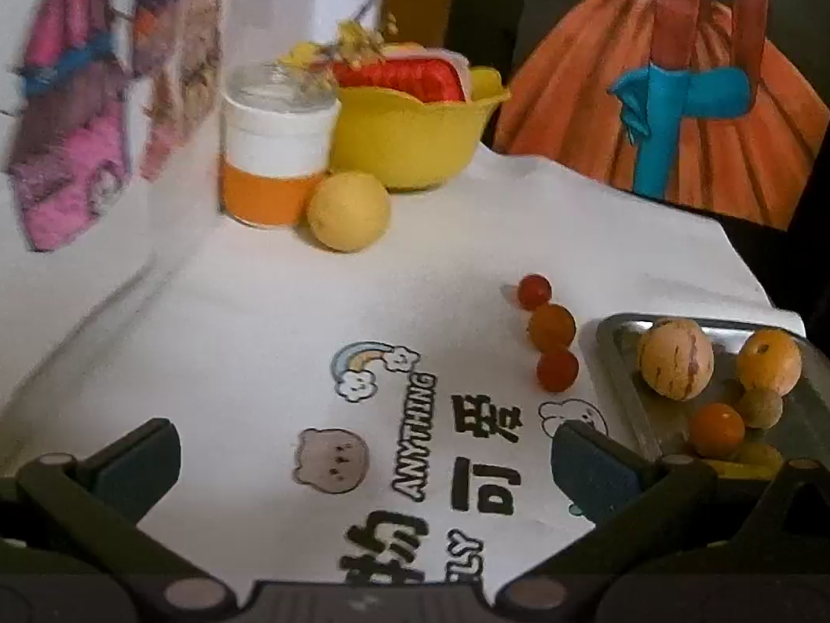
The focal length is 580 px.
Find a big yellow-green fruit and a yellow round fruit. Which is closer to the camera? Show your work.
Big yellow-green fruit: at (349, 208), depth ≈ 39.2 cm
Yellow round fruit: at (768, 360), depth ≈ 30.4 cm
Comparison: 30.4 < 39.2
Answer: yellow round fruit
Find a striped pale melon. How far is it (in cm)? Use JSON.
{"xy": [676, 353], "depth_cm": 30.3}
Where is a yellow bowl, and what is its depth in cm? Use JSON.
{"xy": [410, 144], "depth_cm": 46.1}
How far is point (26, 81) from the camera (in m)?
0.180
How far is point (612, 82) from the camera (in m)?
0.799
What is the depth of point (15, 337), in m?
0.201
